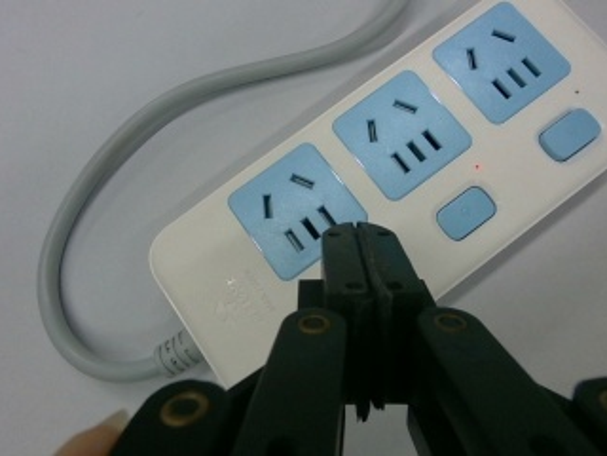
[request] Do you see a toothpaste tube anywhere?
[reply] no
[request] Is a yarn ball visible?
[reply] no
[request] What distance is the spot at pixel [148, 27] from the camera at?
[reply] approx. 18.7 centimetres
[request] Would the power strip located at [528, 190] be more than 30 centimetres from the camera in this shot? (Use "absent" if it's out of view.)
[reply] no
